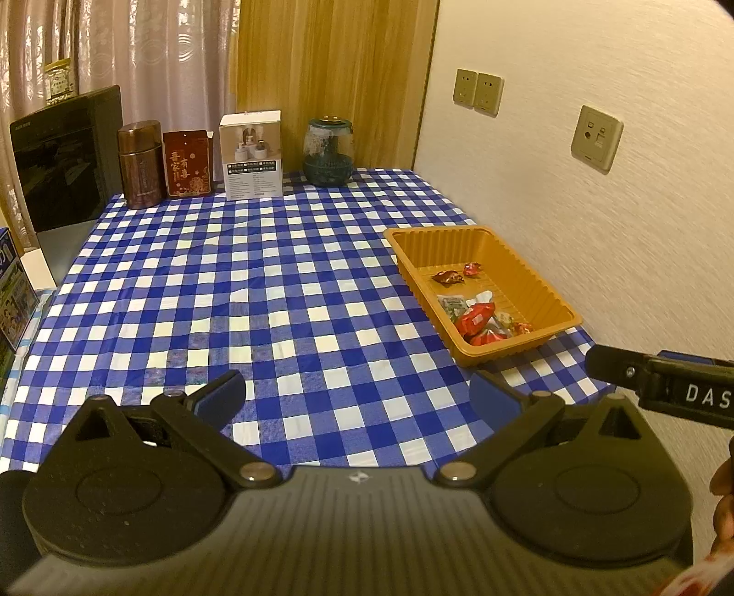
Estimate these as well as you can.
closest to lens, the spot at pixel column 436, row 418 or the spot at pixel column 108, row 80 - the spot at pixel column 436, row 418
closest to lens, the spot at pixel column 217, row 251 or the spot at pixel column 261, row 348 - the spot at pixel column 261, row 348
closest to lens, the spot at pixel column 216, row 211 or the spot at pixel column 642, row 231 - the spot at pixel column 642, row 231
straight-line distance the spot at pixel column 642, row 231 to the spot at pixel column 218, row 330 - 62.4 centimetres
